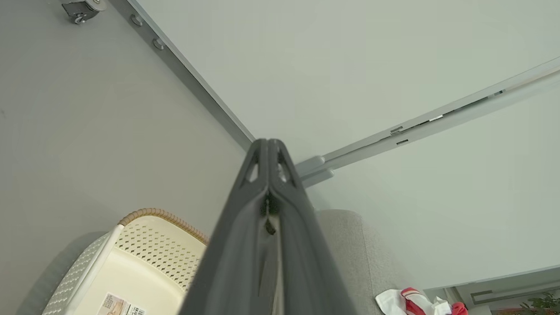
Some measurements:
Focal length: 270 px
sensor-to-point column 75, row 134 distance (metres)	0.49
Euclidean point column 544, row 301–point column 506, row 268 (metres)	4.44
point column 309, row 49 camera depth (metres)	0.69
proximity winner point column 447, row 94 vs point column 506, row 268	point column 447, row 94
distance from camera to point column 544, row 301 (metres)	4.21
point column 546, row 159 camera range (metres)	0.86
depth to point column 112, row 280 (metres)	0.46
